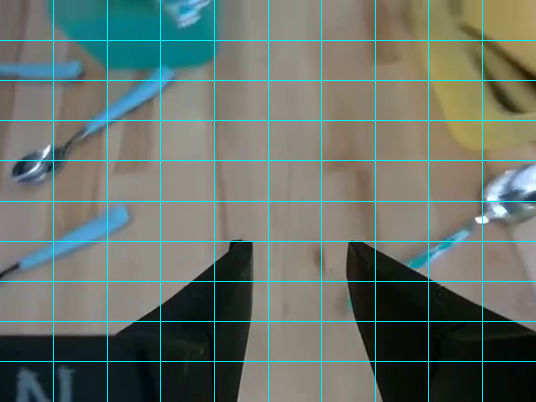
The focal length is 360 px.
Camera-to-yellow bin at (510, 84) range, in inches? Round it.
12
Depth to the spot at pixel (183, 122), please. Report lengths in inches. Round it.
12
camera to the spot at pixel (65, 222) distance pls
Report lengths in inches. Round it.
12
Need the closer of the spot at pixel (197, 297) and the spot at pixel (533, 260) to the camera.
spot at pixel (197, 297)
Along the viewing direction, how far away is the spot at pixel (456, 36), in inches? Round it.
10
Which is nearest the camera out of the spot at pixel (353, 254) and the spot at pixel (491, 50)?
spot at pixel (353, 254)
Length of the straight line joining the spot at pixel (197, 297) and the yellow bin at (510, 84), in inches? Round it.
13
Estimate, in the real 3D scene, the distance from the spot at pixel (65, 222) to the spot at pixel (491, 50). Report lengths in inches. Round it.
15
